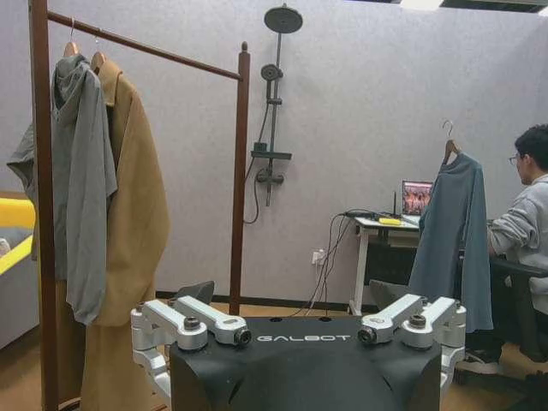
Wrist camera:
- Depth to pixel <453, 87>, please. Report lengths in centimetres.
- roughly 232.7 cm
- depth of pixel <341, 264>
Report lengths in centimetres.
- roughly 247.0 cm
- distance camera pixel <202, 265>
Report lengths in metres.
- roughly 2.482 m
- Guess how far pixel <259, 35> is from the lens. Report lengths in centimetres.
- roughly 229.2 cm
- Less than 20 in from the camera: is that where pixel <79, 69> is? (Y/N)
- N
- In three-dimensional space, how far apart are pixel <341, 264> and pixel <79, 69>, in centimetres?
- roughly 202.6 cm
